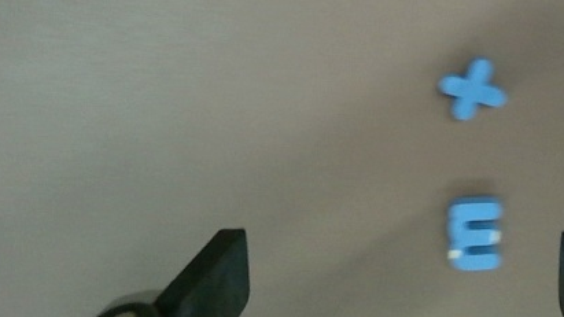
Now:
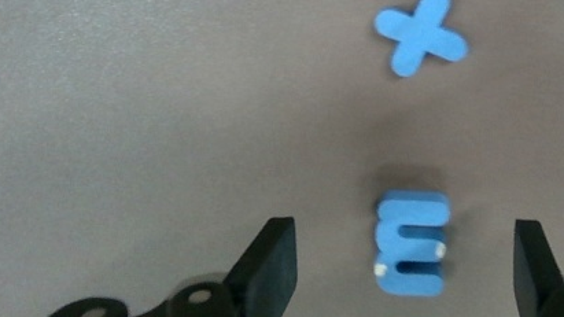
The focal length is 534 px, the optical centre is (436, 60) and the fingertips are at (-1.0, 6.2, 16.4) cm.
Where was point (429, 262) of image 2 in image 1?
[488, 245]
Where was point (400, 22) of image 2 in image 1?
[457, 84]
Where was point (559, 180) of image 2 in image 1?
out of view
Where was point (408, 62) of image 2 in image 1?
[464, 110]
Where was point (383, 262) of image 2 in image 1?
[454, 248]
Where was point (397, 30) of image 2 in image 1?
[455, 89]
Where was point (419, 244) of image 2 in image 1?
[480, 233]
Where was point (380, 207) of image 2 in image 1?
[450, 210]
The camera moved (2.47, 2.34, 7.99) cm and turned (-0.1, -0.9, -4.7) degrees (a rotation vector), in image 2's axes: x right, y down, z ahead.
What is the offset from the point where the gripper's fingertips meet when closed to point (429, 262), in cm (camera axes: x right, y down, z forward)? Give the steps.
Same point in image 1: (488, 245)
Lens distortion: small
Corrected for the turn = (488, 245) rotated by (0.1, 0.9, 4.7) degrees = (481, 248)
Parallax in x = 481 - 429 = 52 px
Pixels from centre = 481 - 436 = 45 px
Depth = (focal length * move right - pixels from centre * move ahead) / parallax = (534 * 2.47 - 45 * 7.99) / 52 = (1318.98 - 359.55) / 52 = 959.43 / 52 = 18.5 cm
Right of the camera = (x - centre x) * depth / focal length = (429 - 436) * 18.5 / 534 = -0.2 cm
Down from the camera = (y - centre y) * depth / focal length = (262 - 60) * 18.5 / 534 = 7.0 cm
From the fingertips = (right, down, depth) - fingertips = (-0.2, 7.0, 18.5) - (-1.0, 6.2, 16.4) = (0.8, 0.8, 2.1) cm
Between the fingers? no
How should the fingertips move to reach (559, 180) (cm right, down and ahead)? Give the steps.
Same point in image 1: out of view, so can't triangulate
Depth by eye ≈ 18.7 cm
Right of the camera = (x - centre x) * depth / focal length = (559 - 436) * 18.7 / 534 = 4.3 cm
Down from the camera = (y - centre y) * depth / focal length = (180 - 60) * 18.7 / 534 = 4.2 cm
From the fingertips = (right, down, depth) - fingertips = (4.3, 4.2, 18.7) - (-1.0, 6.2, 16.4) = (5.3, -2.0, 2.3) cm
Between the fingers? no
